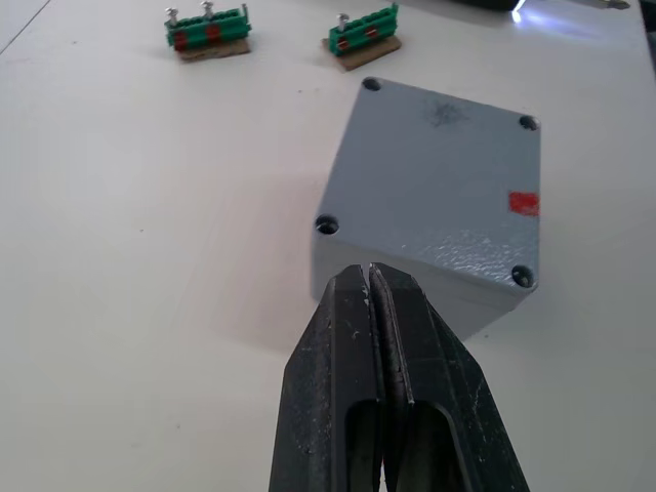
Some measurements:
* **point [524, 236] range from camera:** 12.4 centimeters
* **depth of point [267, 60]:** 23.9 centimeters
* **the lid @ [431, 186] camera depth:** 13.2 centimeters
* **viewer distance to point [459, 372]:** 6.4 centimeters
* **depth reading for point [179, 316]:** 16.0 centimeters
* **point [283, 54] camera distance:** 24.3 centimeters
